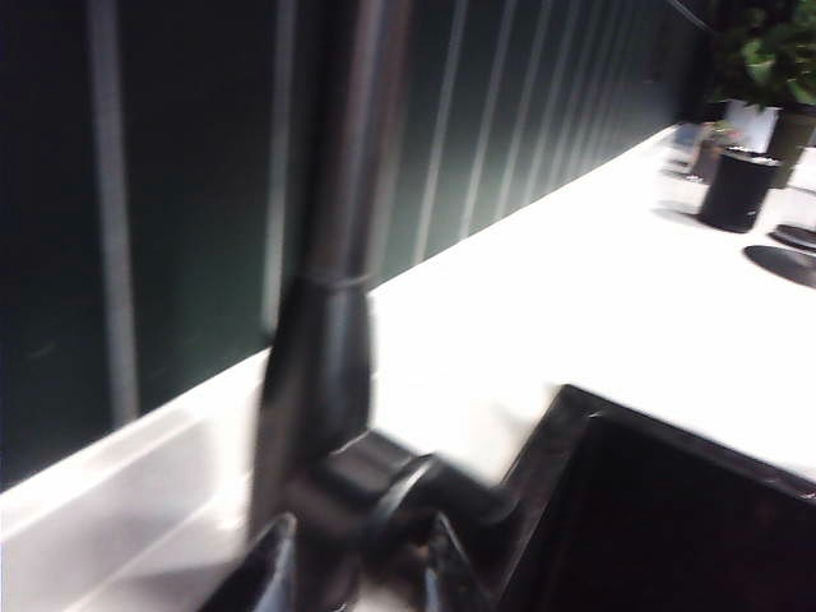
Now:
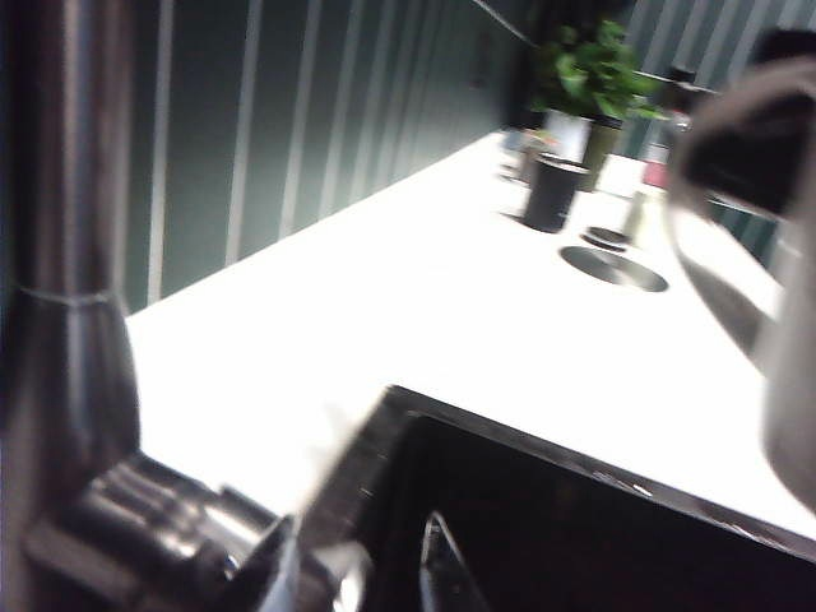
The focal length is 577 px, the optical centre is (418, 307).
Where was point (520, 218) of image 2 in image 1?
[699, 217]
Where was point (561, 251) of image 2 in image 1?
[745, 251]
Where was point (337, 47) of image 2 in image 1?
[523, 49]
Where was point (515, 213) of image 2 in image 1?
[693, 211]
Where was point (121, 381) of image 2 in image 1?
[367, 357]
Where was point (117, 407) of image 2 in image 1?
[362, 380]
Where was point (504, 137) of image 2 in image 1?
[678, 131]
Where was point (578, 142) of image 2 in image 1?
[764, 132]
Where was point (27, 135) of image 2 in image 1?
[317, 142]
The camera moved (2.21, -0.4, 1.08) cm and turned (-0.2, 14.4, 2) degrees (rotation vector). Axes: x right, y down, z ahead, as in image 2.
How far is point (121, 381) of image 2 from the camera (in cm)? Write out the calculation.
Same point in image 1: (367, 357)
Lens distortion: small
With the camera's turn undone = (367, 357) rotated by (0.2, -14.4, -2) degrees = (216, 362)
Disparity in x = 216 - 121 = 95 px
Pixels from centre = 216 - 418 = -202 px
Depth = (focal length * move right - pixels from centre * move ahead) / disparity = (577 * 2.21 - (-202) * 1.08) / 95 = (1275.17 - (-218.16)) / 95 = 1493.33 / 95 = 15.7 cm
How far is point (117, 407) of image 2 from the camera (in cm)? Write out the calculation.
Same point in image 1: (362, 380)
Lens distortion: small
With the camera's turn undone = (362, 380) rotated by (0.2, -14.4, -2) degrees = (212, 387)
Disparity in x = 212 - 117 = 95 px
Pixels from centre = 212 - 418 = -206 px
Depth = (focal length * move right - pixels from centre * move ahead) / disparity = (577 * 2.21 - (-206) * 1.08) / 95 = (1275.17 - (-222.48)) / 95 = 1497.65 / 95 = 15.8 cm
